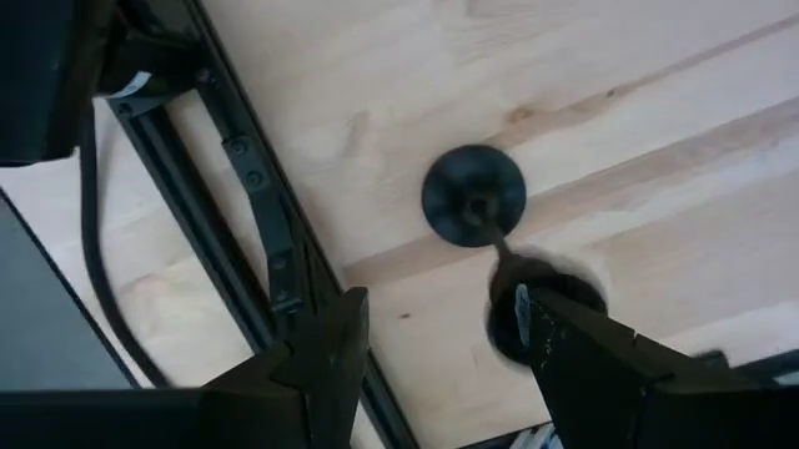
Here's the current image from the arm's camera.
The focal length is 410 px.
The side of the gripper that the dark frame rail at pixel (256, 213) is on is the left.
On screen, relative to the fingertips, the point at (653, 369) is lower.
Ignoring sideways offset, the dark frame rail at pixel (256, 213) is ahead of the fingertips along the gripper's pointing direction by 157 mm.
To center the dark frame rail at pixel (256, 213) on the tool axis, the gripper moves 107 mm to the left and 26 mm down.
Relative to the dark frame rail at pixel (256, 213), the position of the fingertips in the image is lower.
